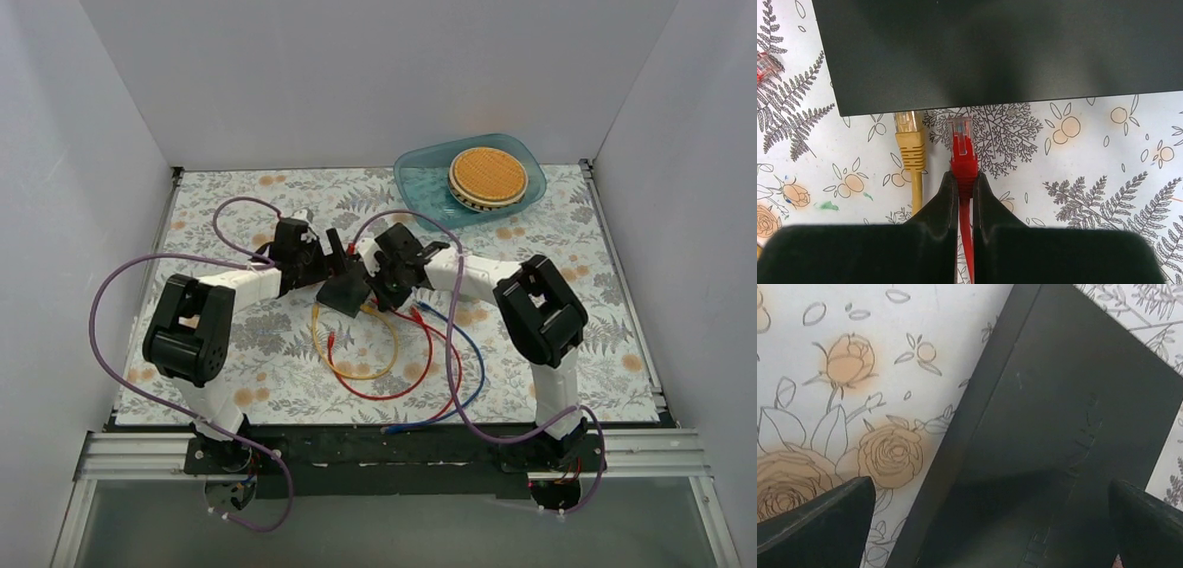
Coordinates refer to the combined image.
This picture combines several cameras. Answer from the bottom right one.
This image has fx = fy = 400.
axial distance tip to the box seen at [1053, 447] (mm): 22
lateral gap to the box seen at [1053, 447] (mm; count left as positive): -26
